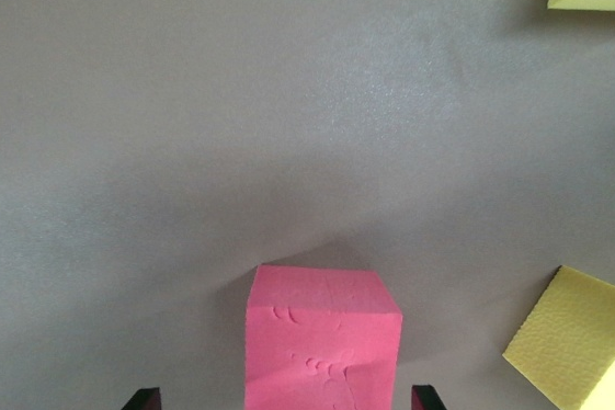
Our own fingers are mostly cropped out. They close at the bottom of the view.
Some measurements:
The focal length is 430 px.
Report the distance the yellow block at 587,346 lies ahead of the fingertips along the gripper's heading. A rough figure will do.
3 cm
my fingertips and the pink block at 323,326, less than 6 cm apart? Yes or no?
Yes
Which way should you move, and how far in each direction, so you point directly at the yellow block at 587,346? A rough figure will do.
13 cm right / 1 cm up
